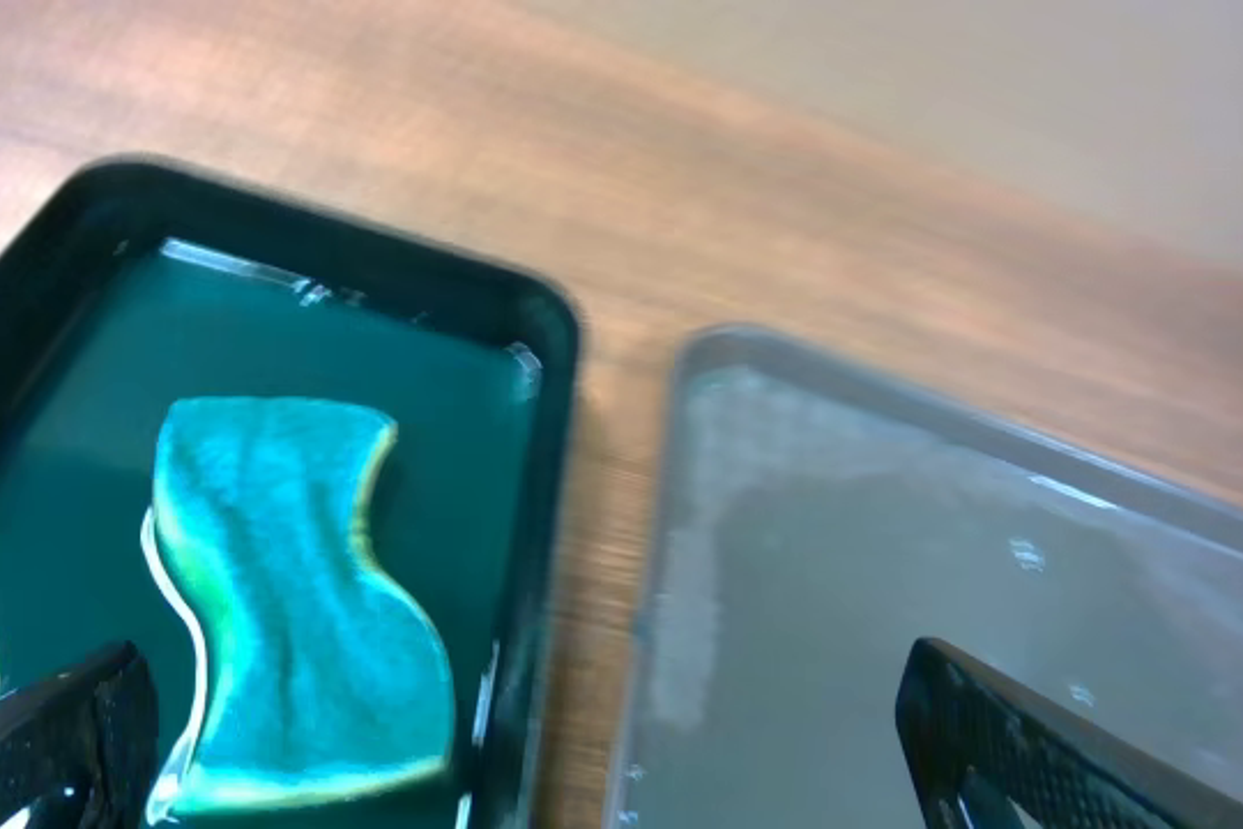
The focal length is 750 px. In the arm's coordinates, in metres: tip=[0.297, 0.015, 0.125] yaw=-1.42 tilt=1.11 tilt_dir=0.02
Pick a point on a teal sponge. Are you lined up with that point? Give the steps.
Teal sponge: at (288, 586)
Going straight down, the gripper lands: below the image
Offset right in the image ≈ -0.038 m
Offset up in the image ≈ 0.053 m
Image right, in the arm's axes = (cos(yaw), sin(yaw)) = (cos(-1.42), sin(-1.42)) = (0.150, -0.989)
Image up, in the arm's axes = (-sin(yaw), cos(yaw)) = (0.989, 0.150)
Move = offset right × image right + offset up × image up = -0.038 × (0.150, -0.989) + 0.053 × (0.989, 0.150) = (0.047, 0.046) m
New position = tip + move = (0.297, 0.015) + (0.047, 0.046) = (0.344, 0.061) m
Distance to move = √(0.047² + 0.046²) = 0.066 m
Lined up (within 0.02 m)? 0.066 ≥ 0.02, so no
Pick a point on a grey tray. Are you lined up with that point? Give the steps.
Grey tray: at (942, 574)
Going straight down, the gripper lands: below the image
Offset right in the image ≈ 0.214 m
Offset up in the image ≈ 0.102 m
Image right, in the arm's axes = (cos(yaw), sin(yaw)) = (cos(-1.42), sin(-1.42)) = (0.150, -0.989)
Image up, in the arm's axes = (-sin(yaw), cos(yaw)) = (0.989, 0.150)
Move = offset right × image right + offset up × image up = 0.214 × (0.150, -0.989) + 0.102 × (0.989, 0.150) = (0.133, -0.196) m
New position = tip + move = (0.297, 0.015) + (0.133, -0.196) = (0.430, -0.181) m
Distance to move = √(0.133² + (-0.196)²) = 0.237 m
Lined up (within 0.02 m)? 0.237 ≥ 0.02, so no
